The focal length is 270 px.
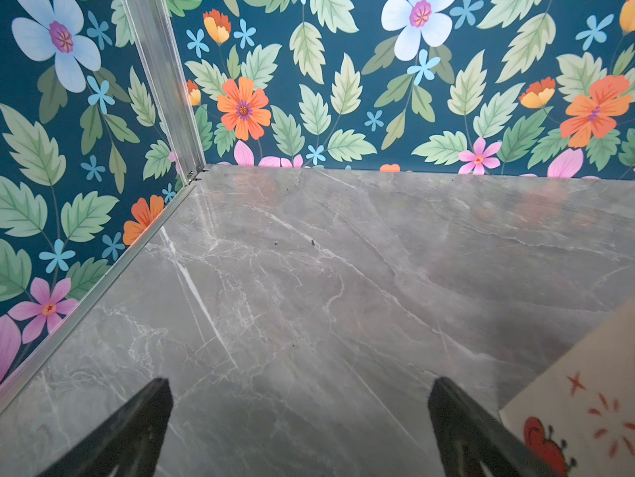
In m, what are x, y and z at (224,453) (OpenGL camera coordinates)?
(-0.054, -0.117, -0.151)

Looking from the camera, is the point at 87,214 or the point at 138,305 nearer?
the point at 138,305

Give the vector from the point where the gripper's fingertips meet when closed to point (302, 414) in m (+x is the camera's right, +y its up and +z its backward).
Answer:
(-0.004, -0.052, -0.074)

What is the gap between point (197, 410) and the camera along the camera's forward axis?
6.58 inches

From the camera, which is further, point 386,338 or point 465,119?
point 465,119

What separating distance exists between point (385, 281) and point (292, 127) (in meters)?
0.288

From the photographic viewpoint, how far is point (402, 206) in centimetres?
34.3

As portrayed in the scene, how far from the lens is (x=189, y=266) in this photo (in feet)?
0.863

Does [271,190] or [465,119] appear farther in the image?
[465,119]

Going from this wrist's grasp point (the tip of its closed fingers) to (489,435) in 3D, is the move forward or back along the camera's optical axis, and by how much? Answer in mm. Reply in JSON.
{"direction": "back", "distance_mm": 24}

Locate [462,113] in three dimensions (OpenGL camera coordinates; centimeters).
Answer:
(20.6, 16.7, -39.5)

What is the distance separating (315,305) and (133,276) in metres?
0.181

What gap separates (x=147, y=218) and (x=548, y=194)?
0.556 meters

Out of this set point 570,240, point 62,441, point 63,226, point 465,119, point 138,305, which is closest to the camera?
point 62,441

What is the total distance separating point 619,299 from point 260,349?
0.301 meters

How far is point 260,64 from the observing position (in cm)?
38.2

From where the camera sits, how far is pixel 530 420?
14.7cm

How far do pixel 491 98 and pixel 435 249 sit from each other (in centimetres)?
24.3

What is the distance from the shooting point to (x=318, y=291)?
0.790 feet

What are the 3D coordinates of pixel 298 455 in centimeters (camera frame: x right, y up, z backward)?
(-1.1, -11.7, -15.2)

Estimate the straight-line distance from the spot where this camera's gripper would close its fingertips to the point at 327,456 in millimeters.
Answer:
88

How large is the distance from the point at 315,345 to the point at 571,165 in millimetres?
474

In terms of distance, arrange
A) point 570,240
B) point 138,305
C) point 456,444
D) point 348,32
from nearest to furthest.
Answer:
point 456,444, point 138,305, point 570,240, point 348,32

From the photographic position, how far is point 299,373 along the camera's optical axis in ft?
0.612

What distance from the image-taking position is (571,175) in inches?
16.89

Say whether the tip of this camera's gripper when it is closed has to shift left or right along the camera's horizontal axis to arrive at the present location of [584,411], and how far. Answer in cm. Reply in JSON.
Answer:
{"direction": "right", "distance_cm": 12.1}

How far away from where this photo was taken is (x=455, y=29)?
0.345 m
